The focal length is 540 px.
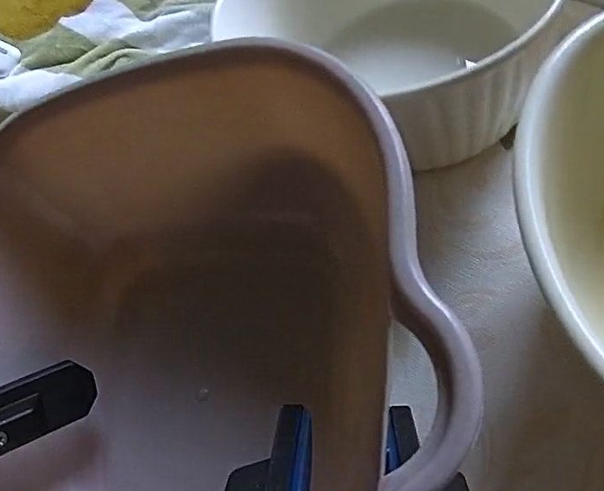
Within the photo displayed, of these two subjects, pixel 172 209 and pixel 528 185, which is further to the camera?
pixel 172 209

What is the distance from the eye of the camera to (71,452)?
159 millimetres

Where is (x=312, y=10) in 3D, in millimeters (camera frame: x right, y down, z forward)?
(3, -90, 192)

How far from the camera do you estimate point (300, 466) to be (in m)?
0.089

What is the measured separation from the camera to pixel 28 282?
0.544ft

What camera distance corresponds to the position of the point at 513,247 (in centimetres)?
14.5

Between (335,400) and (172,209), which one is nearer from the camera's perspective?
(335,400)

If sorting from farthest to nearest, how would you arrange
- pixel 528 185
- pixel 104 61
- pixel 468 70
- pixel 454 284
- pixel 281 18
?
pixel 104 61 → pixel 281 18 → pixel 454 284 → pixel 468 70 → pixel 528 185

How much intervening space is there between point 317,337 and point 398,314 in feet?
0.227

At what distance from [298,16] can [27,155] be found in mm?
108

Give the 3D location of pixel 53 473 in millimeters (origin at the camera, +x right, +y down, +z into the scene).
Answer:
(-85, 74, 154)

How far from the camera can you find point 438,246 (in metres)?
0.154

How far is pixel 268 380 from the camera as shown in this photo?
14.6 cm

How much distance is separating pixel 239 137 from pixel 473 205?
72mm

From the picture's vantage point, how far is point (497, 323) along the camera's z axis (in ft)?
0.452

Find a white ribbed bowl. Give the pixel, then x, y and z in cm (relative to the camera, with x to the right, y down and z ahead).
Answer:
(401,0), at (3.7, -9.6, 19.0)

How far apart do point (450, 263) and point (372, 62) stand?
0.278 ft

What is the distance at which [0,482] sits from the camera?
141 millimetres
